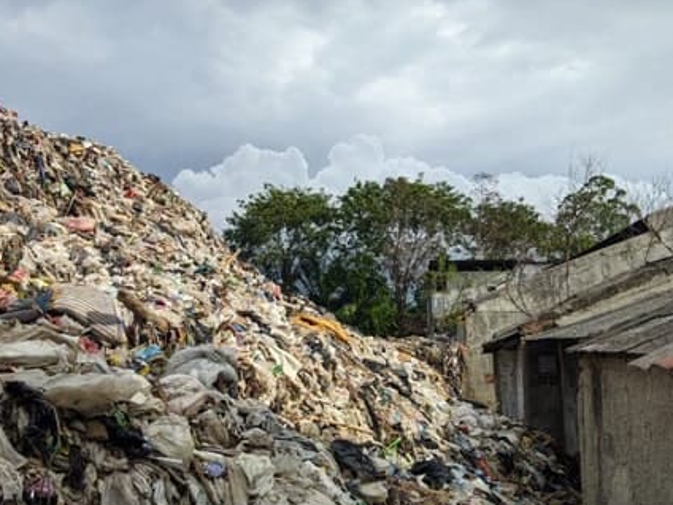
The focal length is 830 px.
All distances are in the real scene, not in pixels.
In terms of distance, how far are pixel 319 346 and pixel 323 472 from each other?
4824 mm

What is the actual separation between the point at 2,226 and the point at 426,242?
59.0ft

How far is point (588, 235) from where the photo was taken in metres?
23.9

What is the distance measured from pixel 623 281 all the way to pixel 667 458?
6812mm

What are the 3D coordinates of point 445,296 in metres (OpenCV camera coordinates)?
(3.03, 1.22, 23.48)

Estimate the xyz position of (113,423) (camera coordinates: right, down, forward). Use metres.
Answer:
(-1.35, 1.03, 4.93)

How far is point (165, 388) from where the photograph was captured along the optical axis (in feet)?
20.4

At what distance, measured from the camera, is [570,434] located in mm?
12407

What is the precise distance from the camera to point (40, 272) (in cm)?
875

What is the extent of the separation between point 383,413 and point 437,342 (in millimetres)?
9637

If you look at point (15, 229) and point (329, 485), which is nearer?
point (329, 485)

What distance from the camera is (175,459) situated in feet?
16.6

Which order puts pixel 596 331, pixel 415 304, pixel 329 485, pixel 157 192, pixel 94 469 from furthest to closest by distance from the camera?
pixel 415 304 → pixel 157 192 → pixel 596 331 → pixel 329 485 → pixel 94 469

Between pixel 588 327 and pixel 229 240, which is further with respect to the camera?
pixel 229 240

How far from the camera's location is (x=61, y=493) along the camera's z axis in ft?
14.3

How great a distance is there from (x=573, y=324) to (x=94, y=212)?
696cm

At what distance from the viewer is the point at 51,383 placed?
4784 mm

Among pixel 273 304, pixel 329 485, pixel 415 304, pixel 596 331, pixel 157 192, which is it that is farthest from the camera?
pixel 415 304

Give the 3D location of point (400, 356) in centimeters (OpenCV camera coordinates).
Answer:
(119, 194, 1559)

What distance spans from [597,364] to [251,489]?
3846 mm

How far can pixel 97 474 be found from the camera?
4.67 m

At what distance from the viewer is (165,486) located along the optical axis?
4.85 meters

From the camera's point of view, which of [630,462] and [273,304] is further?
[273,304]
